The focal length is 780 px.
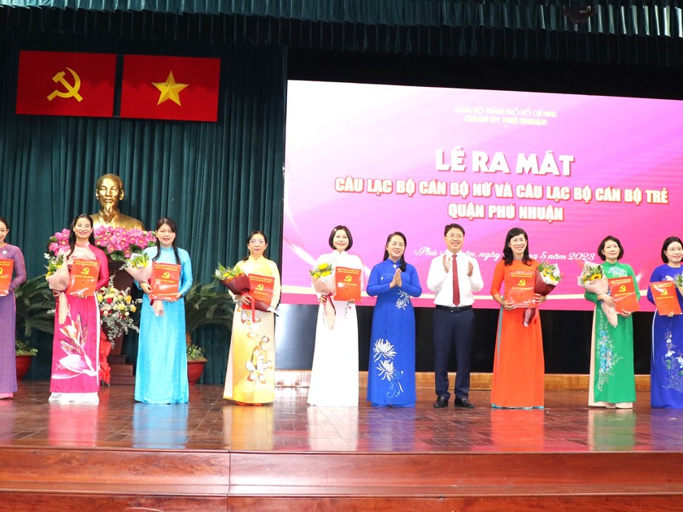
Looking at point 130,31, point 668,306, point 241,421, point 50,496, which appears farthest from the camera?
point 130,31

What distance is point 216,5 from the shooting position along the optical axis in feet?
21.4

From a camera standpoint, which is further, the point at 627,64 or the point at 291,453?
the point at 627,64

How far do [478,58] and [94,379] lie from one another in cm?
523

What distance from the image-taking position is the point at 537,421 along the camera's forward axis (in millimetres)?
5075

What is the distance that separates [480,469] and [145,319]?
3.14 m

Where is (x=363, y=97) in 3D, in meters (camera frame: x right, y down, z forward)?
(0.23, -1.64, 8.12)

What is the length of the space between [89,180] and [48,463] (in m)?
5.11

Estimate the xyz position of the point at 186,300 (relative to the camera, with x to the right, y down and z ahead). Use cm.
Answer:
(-149, 43, 757)

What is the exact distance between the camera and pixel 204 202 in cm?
821

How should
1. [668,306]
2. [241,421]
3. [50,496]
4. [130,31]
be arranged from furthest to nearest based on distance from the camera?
[130,31]
[668,306]
[241,421]
[50,496]

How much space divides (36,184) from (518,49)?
514 cm

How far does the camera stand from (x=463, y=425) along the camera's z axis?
15.8ft

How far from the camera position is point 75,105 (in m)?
8.13

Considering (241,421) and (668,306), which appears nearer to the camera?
(241,421)

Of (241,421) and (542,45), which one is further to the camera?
(542,45)

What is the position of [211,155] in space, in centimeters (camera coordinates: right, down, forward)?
(-136, -106, 827)

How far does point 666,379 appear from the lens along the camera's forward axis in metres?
6.17

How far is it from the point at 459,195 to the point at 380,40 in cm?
174

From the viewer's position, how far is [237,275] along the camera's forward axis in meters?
5.69

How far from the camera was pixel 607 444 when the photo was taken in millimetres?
4006

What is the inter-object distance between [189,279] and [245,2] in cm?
242

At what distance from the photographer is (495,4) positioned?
7.08 metres
